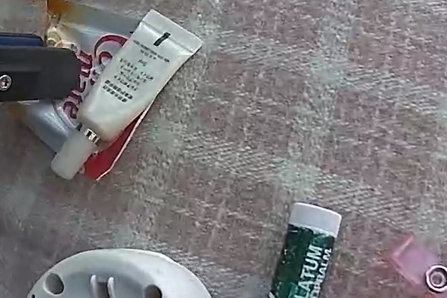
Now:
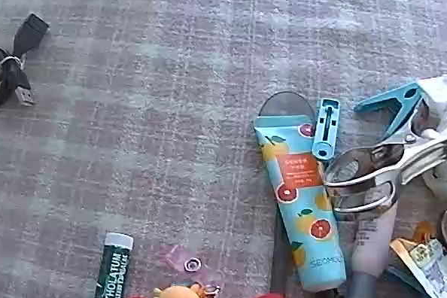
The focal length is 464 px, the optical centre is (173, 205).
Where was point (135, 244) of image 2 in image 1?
[342, 227]
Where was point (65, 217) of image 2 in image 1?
[214, 159]
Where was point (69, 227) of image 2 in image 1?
[221, 179]
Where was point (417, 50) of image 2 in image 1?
out of view
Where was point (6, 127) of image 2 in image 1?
out of view
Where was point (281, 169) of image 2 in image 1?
out of view
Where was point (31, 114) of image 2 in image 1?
out of view
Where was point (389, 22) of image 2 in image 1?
out of view
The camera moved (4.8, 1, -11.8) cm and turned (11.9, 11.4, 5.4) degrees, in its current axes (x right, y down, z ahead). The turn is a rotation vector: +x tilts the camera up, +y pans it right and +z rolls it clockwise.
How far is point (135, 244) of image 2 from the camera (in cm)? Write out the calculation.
In image 1: (342, 227)
Lens distortion: too large to triangulate
Estimated depth ≈ 26.4 cm
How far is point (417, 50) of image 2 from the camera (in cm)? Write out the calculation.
In image 1: out of view, so can't triangulate
Estimated depth ≈ 28.7 cm
